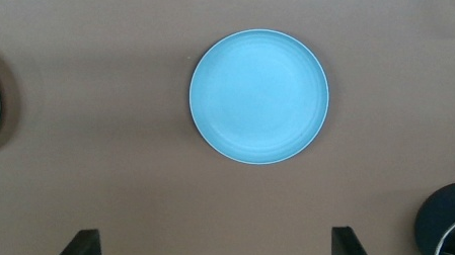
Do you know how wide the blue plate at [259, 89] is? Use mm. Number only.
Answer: 199
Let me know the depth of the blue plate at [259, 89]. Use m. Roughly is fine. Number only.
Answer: 0.58
